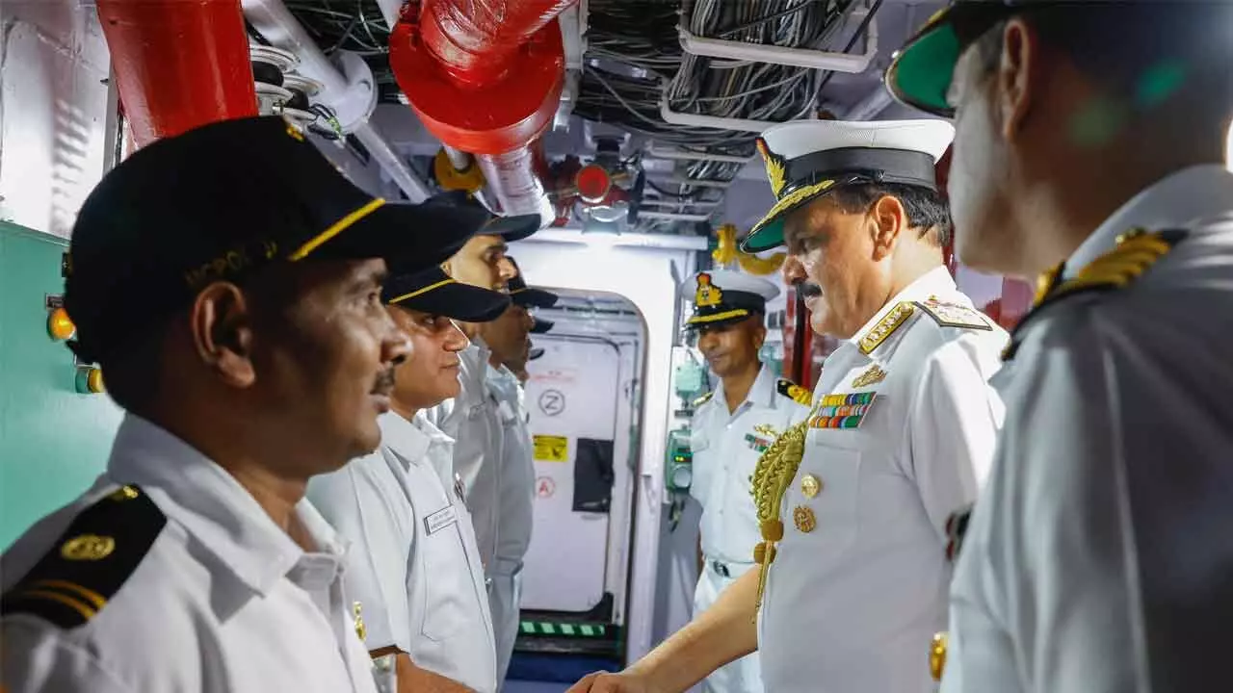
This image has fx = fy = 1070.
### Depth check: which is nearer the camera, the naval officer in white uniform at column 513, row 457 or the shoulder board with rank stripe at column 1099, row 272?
The shoulder board with rank stripe.

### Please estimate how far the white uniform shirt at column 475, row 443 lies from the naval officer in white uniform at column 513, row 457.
11.1 inches.

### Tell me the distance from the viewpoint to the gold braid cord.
42.4 inches.

